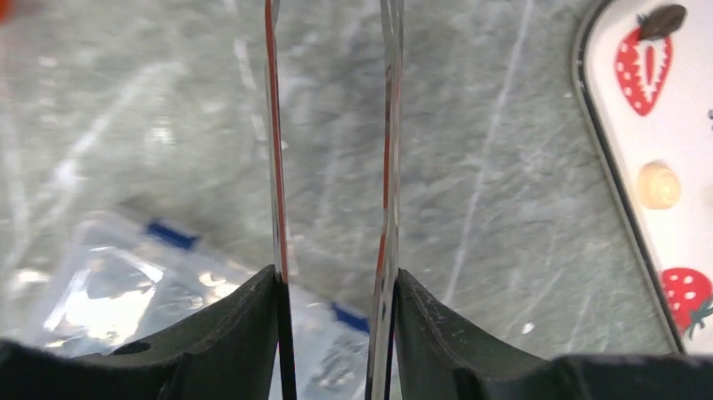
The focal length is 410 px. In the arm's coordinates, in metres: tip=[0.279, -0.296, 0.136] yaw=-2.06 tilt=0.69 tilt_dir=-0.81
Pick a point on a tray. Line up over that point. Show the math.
Tray: pixel (664, 86)
Where the gripper would land: (300, 210)
Error right in the image ~ 0.261 m
Error up in the image ~ 0.084 m
Image right, in the arm's axes = (cos(yaw), sin(yaw)) = (cos(-2.06), sin(-2.06)) = (-0.470, -0.883)
Image up, in the arm's axes = (-sin(yaw), cos(yaw)) = (0.883, -0.470)
Move = error right * image right + error up * image up = 0.261 * (-0.470, -0.883) + 0.084 * (0.883, -0.470) = (-0.048, -0.270) m
Target = tip + move = (0.279, -0.296) + (-0.048, -0.270) = (0.231, -0.566) m
Distance to move = sqrt((-0.048)**2 + (-0.270)**2) = 0.274 m
Lined up already (within 0.02 m)? 0.274 >= 0.02, so no
